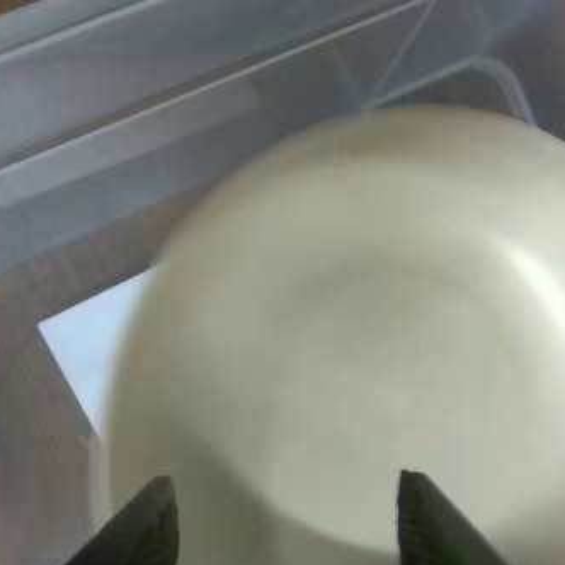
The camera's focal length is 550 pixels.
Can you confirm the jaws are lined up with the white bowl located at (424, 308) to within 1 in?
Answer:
no
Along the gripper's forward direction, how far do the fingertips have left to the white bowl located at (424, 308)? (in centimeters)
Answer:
13 cm along the approach axis.
